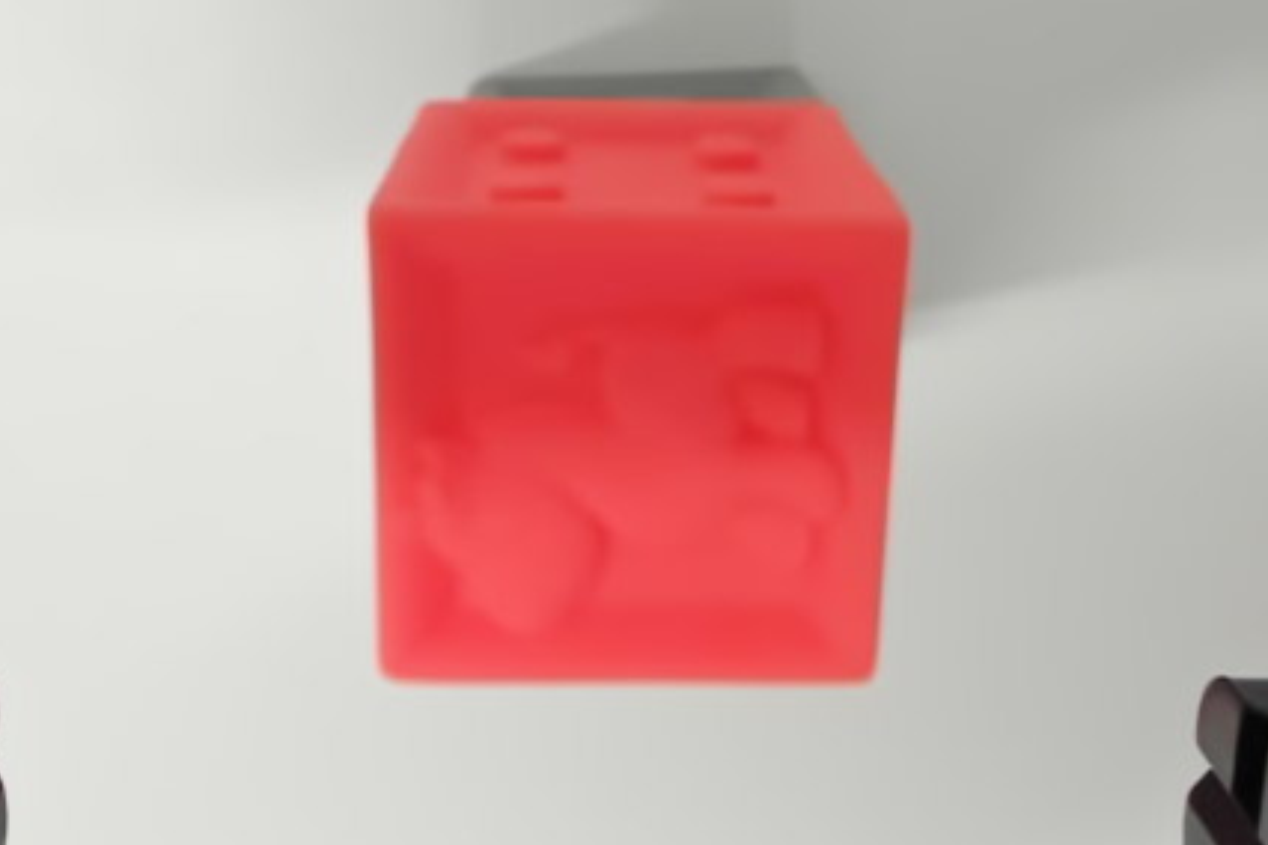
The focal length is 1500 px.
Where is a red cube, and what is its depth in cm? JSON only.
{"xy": [641, 299], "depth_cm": 15.0}
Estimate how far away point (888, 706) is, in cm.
28.2
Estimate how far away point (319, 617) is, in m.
0.278
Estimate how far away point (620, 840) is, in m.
0.292
